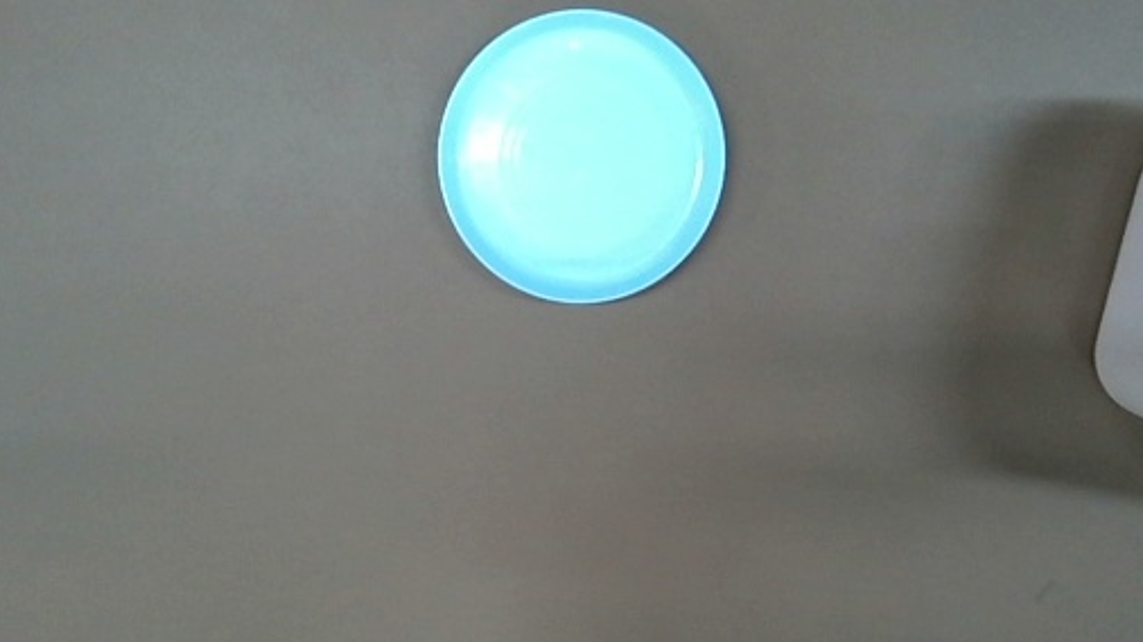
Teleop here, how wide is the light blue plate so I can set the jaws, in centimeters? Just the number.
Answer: 18.4
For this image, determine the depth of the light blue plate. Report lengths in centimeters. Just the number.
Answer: 57.5
